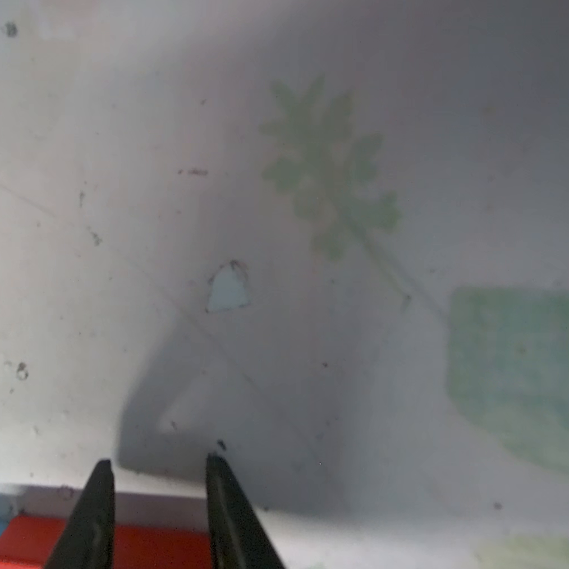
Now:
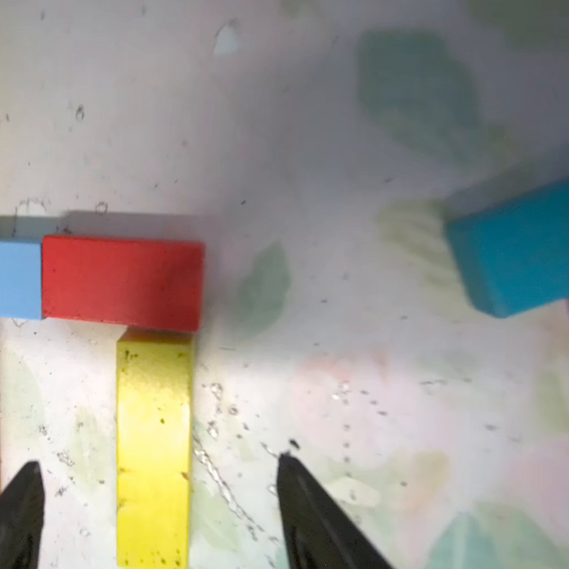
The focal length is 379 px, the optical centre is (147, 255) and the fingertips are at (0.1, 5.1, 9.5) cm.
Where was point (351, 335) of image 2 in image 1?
out of view
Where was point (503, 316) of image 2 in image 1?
out of view
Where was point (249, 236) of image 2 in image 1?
[278, 552]
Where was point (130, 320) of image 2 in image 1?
out of view
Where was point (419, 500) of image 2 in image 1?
out of view
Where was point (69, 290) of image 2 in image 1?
out of view
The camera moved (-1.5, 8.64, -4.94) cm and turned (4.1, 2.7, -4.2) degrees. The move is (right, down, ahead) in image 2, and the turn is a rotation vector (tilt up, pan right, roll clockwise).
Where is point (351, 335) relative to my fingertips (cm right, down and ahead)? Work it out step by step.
In image 1: out of view, so can't triangulate
Depth by eye: about 13.9 cm
Right of the camera: about 7.5 cm
Down from the camera: about 2.7 cm
From the fingertips = (right, down, depth) - fingertips = (7.5, 2.7, 13.9) - (0.1, 5.1, 9.5) = (7.4, -2.4, 4.4) cm
Would closing now pinch that exact spot? no
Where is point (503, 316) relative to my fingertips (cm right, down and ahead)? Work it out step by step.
In image 1: out of view, so can't triangulate
Depth by eye: about 11.7 cm
Right of the camera = (x - centre x) * depth / focal length = (503 - 147) * 11.7 / 379 = 11.0 cm
Down from the camera = (y - centre y) * depth / focal length = (316 - 255) * 11.7 / 379 = 1.9 cm
From the fingertips = (right, down, depth) - fingertips = (11.0, 1.9, 11.7) - (0.1, 5.1, 9.5) = (10.9, -3.2, 2.2) cm
Would closing now pinch that exact spot? no
